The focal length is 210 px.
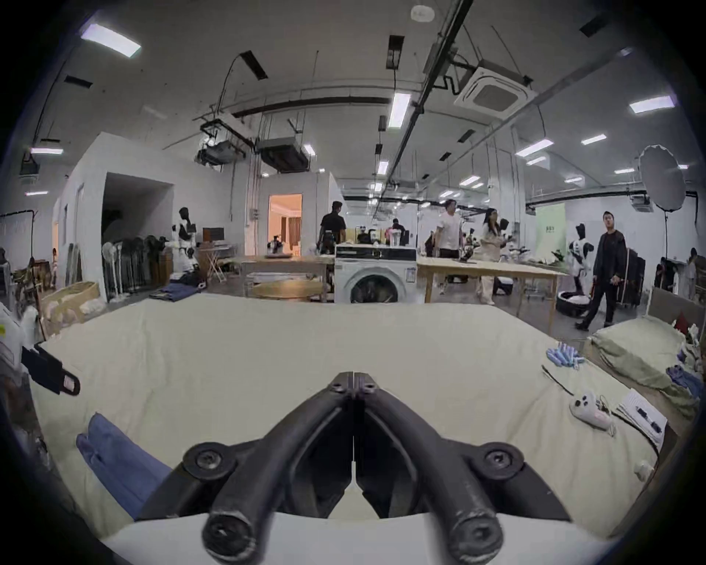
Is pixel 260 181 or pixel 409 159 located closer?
pixel 260 181

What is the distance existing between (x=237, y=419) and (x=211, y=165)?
7098 millimetres

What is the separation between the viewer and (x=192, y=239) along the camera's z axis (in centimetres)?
308.8

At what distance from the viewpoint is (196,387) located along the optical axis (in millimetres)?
325

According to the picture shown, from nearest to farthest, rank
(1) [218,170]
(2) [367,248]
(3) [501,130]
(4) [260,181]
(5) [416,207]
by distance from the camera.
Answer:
(2) [367,248] → (3) [501,130] → (1) [218,170] → (4) [260,181] → (5) [416,207]

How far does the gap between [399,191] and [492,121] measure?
4.619 meters

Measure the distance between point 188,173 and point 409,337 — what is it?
19.624 feet

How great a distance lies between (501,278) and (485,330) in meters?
3.690

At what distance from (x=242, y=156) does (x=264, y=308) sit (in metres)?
6.004

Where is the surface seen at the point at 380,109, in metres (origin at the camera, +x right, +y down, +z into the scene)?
(0.829, -5.339, 4.957)

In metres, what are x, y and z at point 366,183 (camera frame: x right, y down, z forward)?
(0.573, -4.137, 8.121)

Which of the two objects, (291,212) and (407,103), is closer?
(407,103)

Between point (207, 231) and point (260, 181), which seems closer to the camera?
point (207, 231)

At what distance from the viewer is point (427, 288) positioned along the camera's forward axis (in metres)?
1.516

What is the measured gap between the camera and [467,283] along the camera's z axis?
4.876 metres

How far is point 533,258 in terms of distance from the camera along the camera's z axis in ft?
11.463

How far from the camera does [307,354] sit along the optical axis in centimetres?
52.9

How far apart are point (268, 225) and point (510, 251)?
257.42 inches

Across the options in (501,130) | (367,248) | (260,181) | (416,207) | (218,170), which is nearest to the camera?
(367,248)

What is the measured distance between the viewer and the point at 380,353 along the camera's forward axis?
0.554 meters

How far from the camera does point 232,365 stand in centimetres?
43.3

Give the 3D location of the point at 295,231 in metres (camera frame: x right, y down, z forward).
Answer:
(-1.878, -1.690, 6.570)

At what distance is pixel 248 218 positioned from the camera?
5.549m
